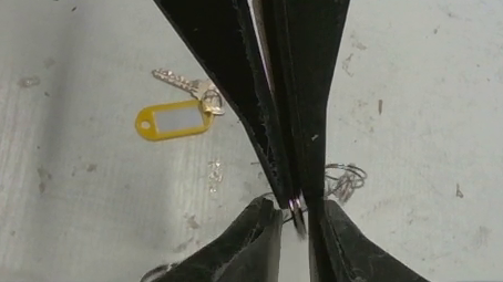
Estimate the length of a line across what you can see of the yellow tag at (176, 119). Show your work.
Real span ≈ 4.8 cm
Endpoints: (135, 126), (211, 114)
Apparent span = √((211 - 135)² + (126 - 114)²) = 77 px
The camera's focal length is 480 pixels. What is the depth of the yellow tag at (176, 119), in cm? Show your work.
Depth = focal length × real span / apparent span = 480 × 4.8 / 77 = 29.9 cm
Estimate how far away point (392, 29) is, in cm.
39.8
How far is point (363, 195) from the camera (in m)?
0.35
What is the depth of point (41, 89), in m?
0.28
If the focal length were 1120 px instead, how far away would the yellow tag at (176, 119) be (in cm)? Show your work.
Depth = focal length × real span / apparent span = 1120 × 4.8 / 77 = 69.8 cm
